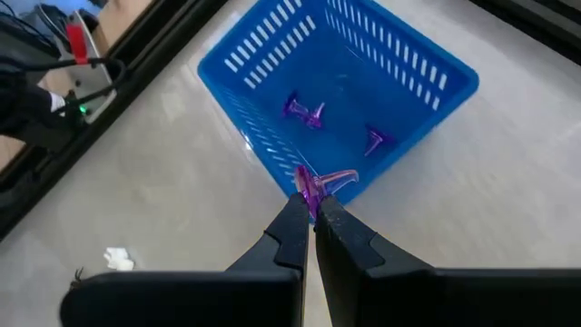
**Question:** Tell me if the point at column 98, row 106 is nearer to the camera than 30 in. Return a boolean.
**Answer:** True

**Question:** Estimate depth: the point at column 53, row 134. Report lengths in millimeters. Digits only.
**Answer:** 316

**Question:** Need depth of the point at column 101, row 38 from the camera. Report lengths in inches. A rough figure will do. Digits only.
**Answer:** 15

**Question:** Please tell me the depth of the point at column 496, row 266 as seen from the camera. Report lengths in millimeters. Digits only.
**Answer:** 167

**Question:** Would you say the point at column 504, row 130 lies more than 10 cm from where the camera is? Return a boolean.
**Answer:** True

